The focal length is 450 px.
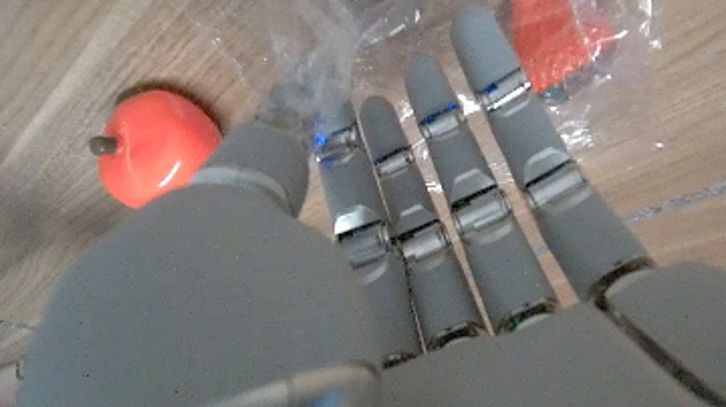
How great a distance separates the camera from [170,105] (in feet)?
0.77

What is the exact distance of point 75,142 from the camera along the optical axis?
0.937 ft

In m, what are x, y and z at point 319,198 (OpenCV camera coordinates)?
(-0.030, -0.002, 0.335)

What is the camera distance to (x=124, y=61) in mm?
235

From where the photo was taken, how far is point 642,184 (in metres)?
0.32

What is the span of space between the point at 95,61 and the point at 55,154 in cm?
9.0

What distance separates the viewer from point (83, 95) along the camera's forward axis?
10.02 inches

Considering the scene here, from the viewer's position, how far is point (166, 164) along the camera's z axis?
0.23 meters

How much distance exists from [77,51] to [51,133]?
2.83 inches

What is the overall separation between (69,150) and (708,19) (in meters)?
0.35

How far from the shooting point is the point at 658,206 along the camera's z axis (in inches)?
13.65

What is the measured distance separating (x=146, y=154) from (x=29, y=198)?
168mm

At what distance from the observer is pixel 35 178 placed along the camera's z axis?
0.32 m

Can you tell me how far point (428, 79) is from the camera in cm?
14.3

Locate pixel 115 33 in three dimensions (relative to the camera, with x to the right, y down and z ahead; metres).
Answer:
(-0.110, -0.070, 0.222)

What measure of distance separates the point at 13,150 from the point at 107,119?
92mm

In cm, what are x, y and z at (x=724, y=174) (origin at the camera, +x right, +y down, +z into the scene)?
(26.9, -2.0, 31.0)
